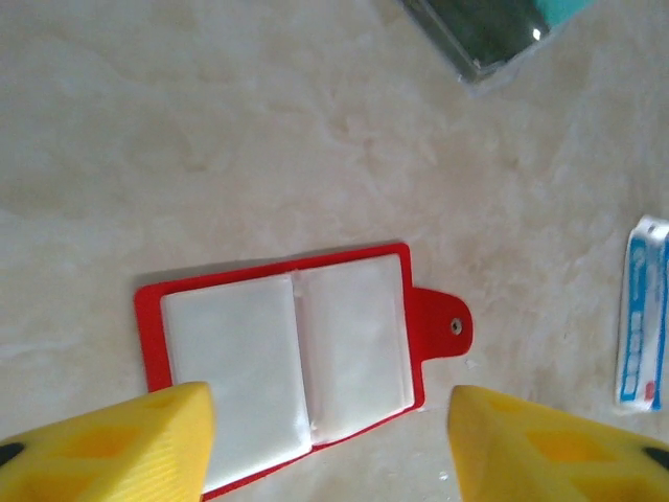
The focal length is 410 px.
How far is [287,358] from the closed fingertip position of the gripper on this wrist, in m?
0.118

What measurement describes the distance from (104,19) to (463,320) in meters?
0.233

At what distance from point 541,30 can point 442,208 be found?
0.398 feet

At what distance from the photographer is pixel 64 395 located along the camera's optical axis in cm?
17.1

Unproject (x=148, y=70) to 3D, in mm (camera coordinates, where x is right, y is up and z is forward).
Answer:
(-82, 84, 187)

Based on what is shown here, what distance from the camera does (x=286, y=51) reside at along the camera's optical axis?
8.65 inches

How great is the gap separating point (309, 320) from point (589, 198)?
294 millimetres

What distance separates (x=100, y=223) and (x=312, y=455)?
0.162 metres

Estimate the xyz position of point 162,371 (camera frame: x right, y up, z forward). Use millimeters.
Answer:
(-75, -53, 185)

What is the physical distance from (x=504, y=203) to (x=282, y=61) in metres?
0.190

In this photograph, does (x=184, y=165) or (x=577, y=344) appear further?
(x=577, y=344)

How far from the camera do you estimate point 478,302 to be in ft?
0.959

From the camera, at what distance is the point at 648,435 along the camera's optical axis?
1.363 ft

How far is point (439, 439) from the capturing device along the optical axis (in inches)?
10.81

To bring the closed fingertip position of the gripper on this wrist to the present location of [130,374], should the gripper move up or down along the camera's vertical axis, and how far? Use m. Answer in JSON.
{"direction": "down", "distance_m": 0.020}

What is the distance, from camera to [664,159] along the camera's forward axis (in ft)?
1.409

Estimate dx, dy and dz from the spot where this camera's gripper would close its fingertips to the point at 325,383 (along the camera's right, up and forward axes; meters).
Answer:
(-0.002, -0.034, 0.125)

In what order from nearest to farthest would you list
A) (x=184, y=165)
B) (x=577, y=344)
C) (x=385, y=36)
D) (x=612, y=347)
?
(x=184, y=165) < (x=385, y=36) < (x=577, y=344) < (x=612, y=347)

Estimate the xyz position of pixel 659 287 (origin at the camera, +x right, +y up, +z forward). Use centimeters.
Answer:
(33.9, -3.3, 41.6)

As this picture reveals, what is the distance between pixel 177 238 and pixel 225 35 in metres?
0.105

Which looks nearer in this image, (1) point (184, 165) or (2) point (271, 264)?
(1) point (184, 165)

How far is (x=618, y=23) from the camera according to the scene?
0.384 metres

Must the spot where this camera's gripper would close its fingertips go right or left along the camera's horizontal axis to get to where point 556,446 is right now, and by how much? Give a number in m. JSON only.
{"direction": "right", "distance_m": 0.039}

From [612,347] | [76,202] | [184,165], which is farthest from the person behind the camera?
[612,347]

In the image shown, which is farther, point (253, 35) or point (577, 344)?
point (577, 344)

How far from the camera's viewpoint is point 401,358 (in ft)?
0.819

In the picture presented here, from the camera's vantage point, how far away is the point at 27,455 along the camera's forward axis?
61mm
